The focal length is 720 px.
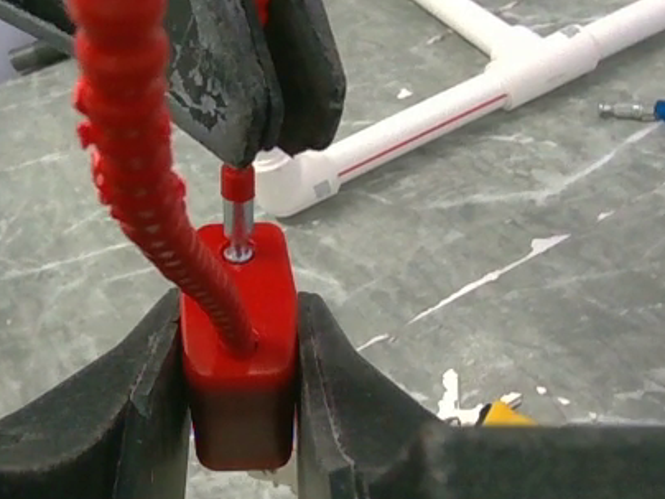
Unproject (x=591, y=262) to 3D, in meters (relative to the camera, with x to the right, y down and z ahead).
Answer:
(0.134, 0.006, 0.385)

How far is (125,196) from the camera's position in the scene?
0.062m

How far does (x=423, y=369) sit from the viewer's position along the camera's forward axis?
36.2cm

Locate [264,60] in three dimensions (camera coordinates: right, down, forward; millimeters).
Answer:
(-9, -25, 94)

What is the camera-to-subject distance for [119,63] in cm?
5.1

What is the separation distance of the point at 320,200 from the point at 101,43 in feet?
1.324

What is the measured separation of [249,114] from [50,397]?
45 millimetres

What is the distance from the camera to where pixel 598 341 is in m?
0.353

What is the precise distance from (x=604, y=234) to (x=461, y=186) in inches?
3.48

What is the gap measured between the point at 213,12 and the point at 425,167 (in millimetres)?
381

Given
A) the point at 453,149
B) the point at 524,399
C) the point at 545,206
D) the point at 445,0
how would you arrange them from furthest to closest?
the point at 445,0
the point at 453,149
the point at 545,206
the point at 524,399

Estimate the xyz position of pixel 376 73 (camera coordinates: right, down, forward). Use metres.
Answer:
(0.033, -0.137, 0.553)

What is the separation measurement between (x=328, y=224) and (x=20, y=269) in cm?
22.2

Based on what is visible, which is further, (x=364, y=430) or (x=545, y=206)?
(x=545, y=206)

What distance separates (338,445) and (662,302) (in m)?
0.327

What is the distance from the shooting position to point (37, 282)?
47.3cm

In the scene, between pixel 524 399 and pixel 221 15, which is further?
pixel 524 399

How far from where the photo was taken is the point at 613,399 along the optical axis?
331 mm

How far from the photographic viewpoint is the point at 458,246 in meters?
0.413

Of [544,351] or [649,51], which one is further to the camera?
[649,51]

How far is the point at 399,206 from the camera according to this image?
17.56 inches

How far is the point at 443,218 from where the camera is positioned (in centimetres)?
43.0

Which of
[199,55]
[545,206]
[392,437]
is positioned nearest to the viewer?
[392,437]
